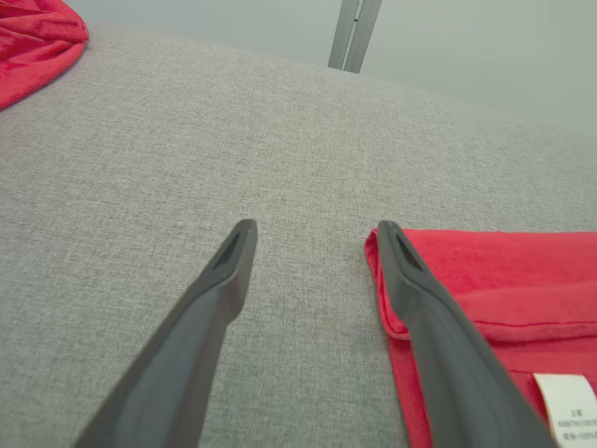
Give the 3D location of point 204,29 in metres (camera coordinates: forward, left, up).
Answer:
(0.629, 0.199, 0.413)

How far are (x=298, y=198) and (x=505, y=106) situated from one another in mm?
785

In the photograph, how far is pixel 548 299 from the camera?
0.153 meters

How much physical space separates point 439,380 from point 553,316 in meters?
0.133

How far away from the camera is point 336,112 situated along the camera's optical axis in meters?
0.271

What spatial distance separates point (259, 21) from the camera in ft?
2.017

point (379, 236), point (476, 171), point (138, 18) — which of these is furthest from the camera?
point (138, 18)

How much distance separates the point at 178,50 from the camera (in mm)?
311

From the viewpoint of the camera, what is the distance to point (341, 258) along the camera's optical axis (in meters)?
0.169

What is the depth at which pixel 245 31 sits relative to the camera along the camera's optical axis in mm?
630

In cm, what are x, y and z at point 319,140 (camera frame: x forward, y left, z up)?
(23.5, -1.7, 6.5)

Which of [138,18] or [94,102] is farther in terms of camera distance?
[138,18]

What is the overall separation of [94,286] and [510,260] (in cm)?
22.3

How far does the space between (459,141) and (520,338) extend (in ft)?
0.636

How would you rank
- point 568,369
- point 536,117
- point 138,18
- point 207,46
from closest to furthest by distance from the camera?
1. point 568,369
2. point 207,46
3. point 138,18
4. point 536,117

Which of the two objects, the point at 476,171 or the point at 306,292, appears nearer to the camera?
the point at 306,292

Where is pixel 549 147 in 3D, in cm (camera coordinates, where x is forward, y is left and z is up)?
(31.5, -27.7, 8.4)

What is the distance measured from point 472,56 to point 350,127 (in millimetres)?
592

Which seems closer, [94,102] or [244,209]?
[244,209]

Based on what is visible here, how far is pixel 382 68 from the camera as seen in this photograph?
0.675 metres

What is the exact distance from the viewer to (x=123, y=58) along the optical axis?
27.8 centimetres

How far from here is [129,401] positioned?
0.186 feet

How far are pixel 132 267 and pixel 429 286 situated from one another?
134 millimetres
